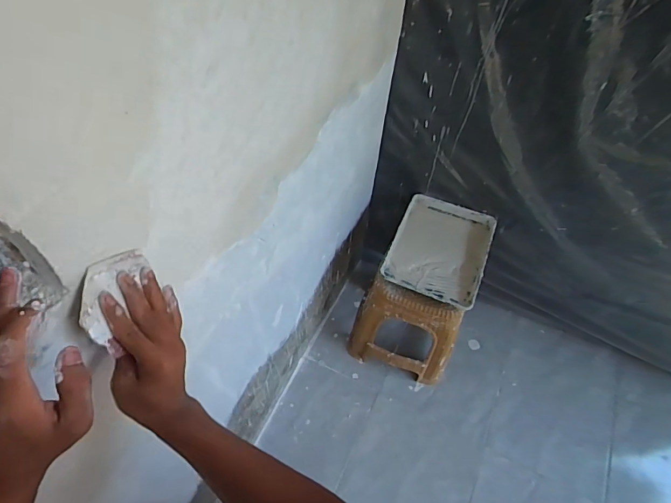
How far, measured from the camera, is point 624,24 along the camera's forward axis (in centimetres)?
75.9

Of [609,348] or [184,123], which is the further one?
[609,348]

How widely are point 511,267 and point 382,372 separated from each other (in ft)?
1.902

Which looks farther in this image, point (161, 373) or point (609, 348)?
point (609, 348)

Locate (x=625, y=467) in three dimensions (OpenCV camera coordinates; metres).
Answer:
(0.939, 0.697, 1.303)

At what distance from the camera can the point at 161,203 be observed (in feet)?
1.445

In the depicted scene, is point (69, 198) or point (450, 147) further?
point (450, 147)

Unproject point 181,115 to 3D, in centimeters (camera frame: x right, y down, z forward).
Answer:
(-15.7, -13.8, 41.1)

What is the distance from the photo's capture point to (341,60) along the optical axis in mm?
713

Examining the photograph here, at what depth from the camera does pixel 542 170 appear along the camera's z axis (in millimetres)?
1084

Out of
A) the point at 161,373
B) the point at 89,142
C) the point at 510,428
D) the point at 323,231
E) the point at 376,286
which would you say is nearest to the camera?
the point at 89,142

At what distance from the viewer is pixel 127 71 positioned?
336 mm

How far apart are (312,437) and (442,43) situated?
1.216 metres

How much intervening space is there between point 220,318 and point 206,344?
0.166 ft

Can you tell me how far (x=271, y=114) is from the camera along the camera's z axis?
56.9cm

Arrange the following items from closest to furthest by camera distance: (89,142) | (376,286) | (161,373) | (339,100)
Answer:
(89,142) < (161,373) < (339,100) < (376,286)

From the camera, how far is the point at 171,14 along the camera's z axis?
35.1 centimetres

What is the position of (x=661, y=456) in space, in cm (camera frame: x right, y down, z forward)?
(99.0, 62.5, 122.6)

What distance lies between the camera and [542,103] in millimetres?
930

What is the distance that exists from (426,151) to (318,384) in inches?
34.16

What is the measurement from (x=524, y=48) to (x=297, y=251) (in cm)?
66.3

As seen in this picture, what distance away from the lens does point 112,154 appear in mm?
358

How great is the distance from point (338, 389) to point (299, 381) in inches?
5.51
